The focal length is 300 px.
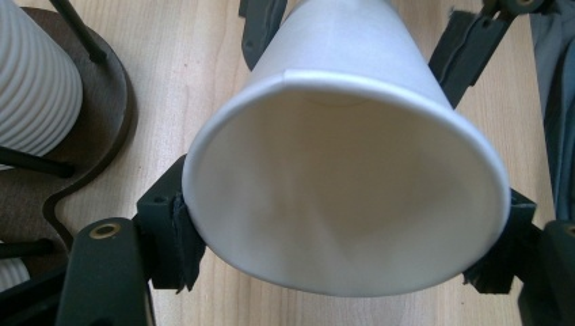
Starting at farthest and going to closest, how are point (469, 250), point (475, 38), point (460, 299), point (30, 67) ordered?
point (460, 299) → point (30, 67) → point (475, 38) → point (469, 250)

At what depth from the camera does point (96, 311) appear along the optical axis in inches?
1.81

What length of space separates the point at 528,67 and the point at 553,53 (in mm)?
42

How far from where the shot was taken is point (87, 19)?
17.7 centimetres

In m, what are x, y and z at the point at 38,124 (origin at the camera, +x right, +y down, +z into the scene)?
(-0.112, -0.017, 0.131)

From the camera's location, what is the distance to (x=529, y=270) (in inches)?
2.49

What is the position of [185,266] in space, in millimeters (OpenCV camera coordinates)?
(-25, 25, 72)

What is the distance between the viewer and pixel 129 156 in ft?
0.54

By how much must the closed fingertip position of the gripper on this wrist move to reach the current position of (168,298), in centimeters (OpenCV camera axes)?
(-7.2, 6.4, 4.1)

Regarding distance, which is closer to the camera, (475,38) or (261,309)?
(475,38)

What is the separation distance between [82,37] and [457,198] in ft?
0.57

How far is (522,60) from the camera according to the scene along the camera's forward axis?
0.746 feet

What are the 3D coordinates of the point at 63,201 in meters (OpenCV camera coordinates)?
(-0.119, 0.020, 0.155)

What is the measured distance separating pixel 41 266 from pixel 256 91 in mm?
153

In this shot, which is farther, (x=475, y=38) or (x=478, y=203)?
(x=475, y=38)

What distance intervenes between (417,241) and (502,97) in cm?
19.9

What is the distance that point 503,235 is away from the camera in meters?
0.07

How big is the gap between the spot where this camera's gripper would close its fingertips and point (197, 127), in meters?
0.09

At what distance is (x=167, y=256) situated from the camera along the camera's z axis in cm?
7.0

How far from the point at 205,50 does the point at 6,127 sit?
10.7cm

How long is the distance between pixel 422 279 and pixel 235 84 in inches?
5.91

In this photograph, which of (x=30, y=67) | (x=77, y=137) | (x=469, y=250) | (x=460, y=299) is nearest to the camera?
(x=469, y=250)

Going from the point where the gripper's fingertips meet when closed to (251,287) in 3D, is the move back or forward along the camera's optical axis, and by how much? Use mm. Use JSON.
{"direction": "forward", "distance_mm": 49}

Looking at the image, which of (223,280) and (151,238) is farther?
(223,280)

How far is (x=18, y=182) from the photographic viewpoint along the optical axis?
5.65 inches

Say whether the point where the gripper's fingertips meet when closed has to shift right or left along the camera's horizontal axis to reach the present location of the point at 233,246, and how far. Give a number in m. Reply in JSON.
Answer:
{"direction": "left", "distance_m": 0.025}

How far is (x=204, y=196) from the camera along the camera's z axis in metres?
0.07
